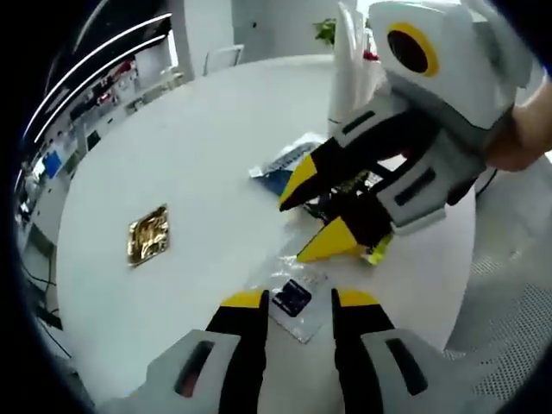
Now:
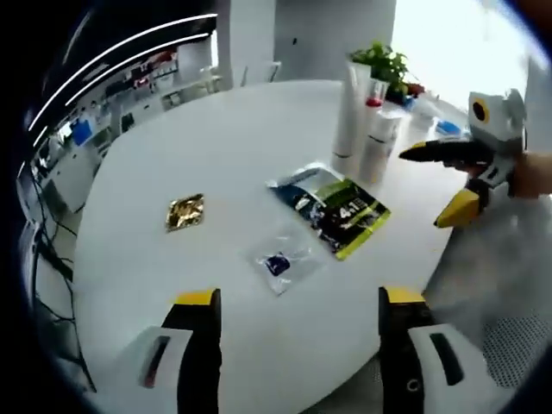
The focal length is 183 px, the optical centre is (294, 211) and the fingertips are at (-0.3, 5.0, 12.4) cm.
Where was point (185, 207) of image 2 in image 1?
[147, 229]
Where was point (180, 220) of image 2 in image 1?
[144, 248]
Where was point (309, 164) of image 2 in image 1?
[299, 139]
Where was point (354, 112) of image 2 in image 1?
[351, 68]
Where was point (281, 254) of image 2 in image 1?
[294, 283]
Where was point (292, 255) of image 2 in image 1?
[309, 283]
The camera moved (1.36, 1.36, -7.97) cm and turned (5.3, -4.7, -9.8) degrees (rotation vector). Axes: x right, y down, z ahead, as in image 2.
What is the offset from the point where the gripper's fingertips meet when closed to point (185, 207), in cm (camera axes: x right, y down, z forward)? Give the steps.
Same point in image 1: (147, 229)
Lens distortion: too large to triangulate
Depth by eye ≈ 25.2 cm
Right of the camera ≈ -17.2 cm
Down from the camera ≈ -0.7 cm
Offset = (right, down, depth) - fingertips = (-17.2, -0.7, 25.2) - (-0.3, 5.0, 12.4) = (-16.9, -5.7, 12.8) cm
Between the fingers? no
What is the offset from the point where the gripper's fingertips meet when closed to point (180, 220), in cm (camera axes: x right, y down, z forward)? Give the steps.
Same point in image 1: (144, 248)
Lens distortion: too large to triangulate
Depth by eye ≈ 23.6 cm
Right of the camera ≈ -17.1 cm
Down from the camera ≈ 1.3 cm
Offset = (right, down, depth) - fingertips = (-17.1, 1.3, 23.6) - (-0.3, 5.0, 12.4) = (-16.8, -3.7, 11.2) cm
Between the fingers? no
